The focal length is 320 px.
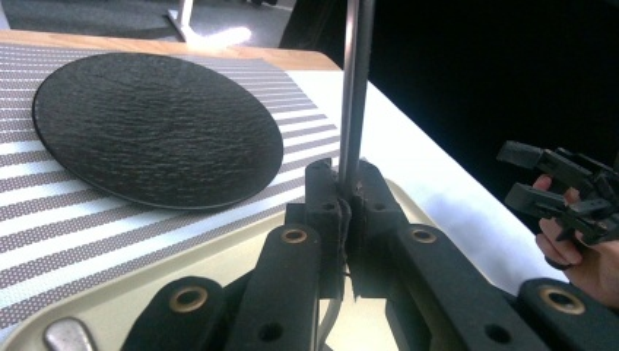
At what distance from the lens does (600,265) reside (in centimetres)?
31.4

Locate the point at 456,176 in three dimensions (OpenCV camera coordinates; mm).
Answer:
(240, 0, 517)

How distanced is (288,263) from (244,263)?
0.645 feet

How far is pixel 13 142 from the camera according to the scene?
0.235 meters

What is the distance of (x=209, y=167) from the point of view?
28.9 cm

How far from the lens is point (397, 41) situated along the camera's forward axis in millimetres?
1181

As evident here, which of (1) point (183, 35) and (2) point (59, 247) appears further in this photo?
(1) point (183, 35)

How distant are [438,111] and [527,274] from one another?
85.7cm

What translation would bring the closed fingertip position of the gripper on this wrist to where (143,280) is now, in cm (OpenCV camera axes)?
(-11.7, 6.0, 9.0)

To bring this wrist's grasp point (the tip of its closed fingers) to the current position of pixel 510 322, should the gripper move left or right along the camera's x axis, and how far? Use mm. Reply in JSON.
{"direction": "right", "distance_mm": 21}

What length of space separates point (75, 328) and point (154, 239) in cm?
7.2

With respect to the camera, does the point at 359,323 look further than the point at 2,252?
Yes

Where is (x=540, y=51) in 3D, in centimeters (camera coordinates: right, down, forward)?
(69.2, -37.1, 94.1)

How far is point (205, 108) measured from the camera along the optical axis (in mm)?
341

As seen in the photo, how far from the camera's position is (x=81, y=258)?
0.203 metres

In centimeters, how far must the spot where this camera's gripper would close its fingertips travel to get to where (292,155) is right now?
26.0

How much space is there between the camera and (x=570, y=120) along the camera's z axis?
956mm

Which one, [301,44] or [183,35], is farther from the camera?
[183,35]

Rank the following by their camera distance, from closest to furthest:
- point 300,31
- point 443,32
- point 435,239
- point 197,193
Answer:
1. point 435,239
2. point 197,193
3. point 443,32
4. point 300,31

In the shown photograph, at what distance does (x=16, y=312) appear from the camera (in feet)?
0.566

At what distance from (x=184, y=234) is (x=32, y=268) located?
90 millimetres

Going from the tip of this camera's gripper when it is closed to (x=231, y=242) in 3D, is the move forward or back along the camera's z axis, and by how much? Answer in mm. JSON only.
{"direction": "forward", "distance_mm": 136}

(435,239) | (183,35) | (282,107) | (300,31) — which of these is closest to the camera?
(435,239)

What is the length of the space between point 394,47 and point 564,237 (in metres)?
1.036

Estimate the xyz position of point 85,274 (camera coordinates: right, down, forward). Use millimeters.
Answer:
(-141, 62, 198)

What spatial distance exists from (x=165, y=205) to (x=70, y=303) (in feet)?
0.258

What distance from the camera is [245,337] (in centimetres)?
4.7
